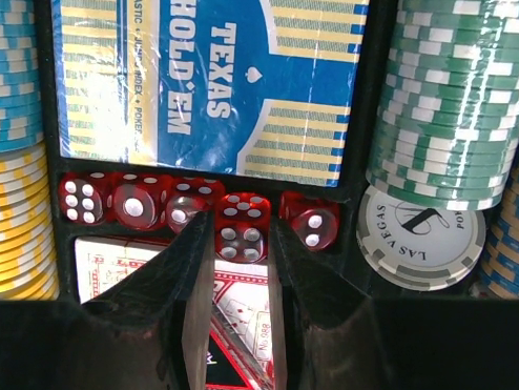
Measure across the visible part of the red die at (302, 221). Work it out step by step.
Real size ≈ 2.0 cm
Endpoints: (279, 215), (337, 230)
Size in pixels = sqrt((337 - 279)^2 + (230 - 215)^2) = 60 px
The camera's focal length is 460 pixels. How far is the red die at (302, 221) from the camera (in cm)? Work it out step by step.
Distance from the camera = focal length * real size / size in pixels = 460 * 2.0 / 60 = 15.3 cm
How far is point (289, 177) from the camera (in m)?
0.14
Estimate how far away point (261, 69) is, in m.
0.13
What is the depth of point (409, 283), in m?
0.14
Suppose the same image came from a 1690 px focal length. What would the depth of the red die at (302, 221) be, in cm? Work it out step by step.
Distance from the camera = focal length * real size / size in pixels = 1690 * 2.0 / 60 = 56.3 cm
